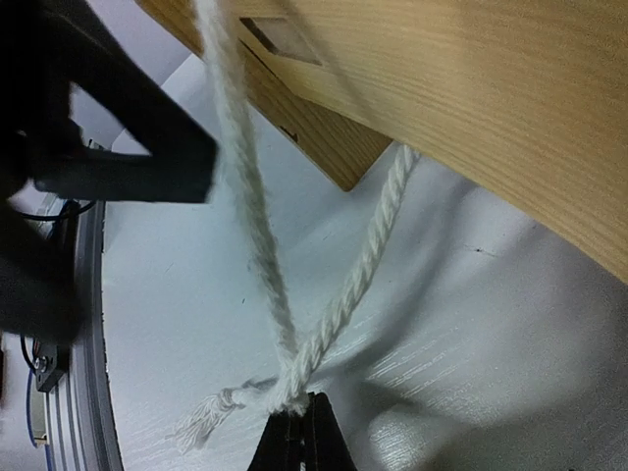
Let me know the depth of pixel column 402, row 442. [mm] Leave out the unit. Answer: 84
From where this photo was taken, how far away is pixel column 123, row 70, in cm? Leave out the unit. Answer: 6.2
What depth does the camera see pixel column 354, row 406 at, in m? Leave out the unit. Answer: 0.097
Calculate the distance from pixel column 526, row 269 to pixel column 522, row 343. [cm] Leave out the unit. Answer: 2.2
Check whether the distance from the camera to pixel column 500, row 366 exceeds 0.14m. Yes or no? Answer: No.
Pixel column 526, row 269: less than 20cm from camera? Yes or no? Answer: Yes.
